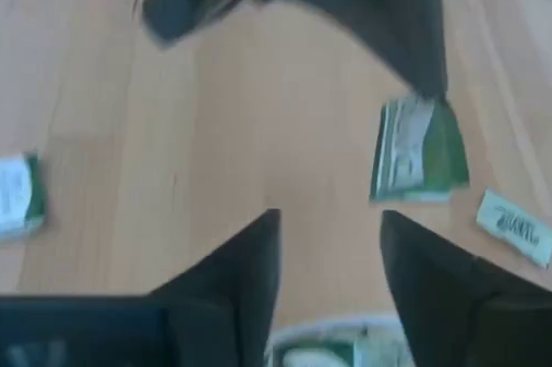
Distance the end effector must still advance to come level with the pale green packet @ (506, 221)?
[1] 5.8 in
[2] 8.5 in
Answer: 1
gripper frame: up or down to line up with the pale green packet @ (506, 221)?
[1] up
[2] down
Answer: 2
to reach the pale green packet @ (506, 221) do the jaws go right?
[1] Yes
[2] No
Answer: 1
